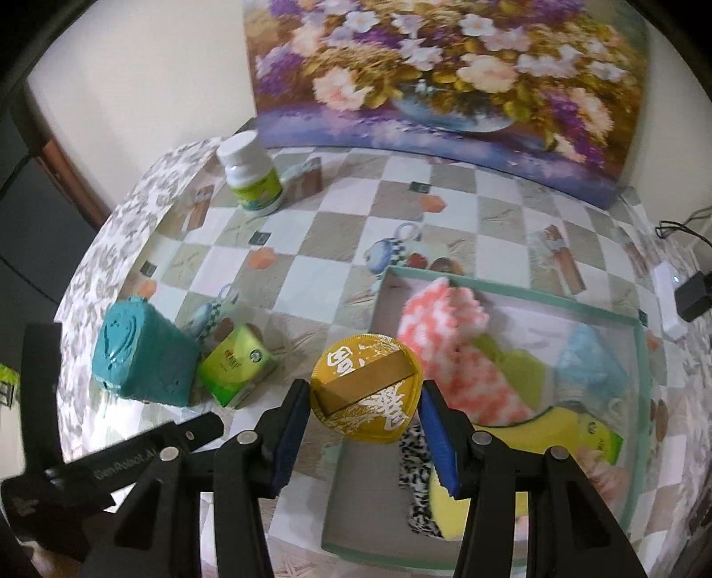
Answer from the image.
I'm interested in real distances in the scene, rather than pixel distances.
How much is the distance from the spot at pixel [429, 427] to the spot at pixel [428, 190]?
29.6 cm

Assess if the spot at pixel [567, 169] is at a larger distance from the camera than the spot at pixel [429, 427]. Yes or no?
Yes

Tell me the distance between the camera and the spot at pixel [368, 431].
10.7 cm

Compare the spot at pixel [428, 190] with the spot at pixel [358, 482]: which one is closer to the camera?
The spot at pixel [358, 482]

Can you estimate how far the spot at pixel [358, 482] is from the spot at pixel [333, 90]?
47.2 cm

Estimate the distance from the camera to the spot at pixel [342, 358].
12.2 cm

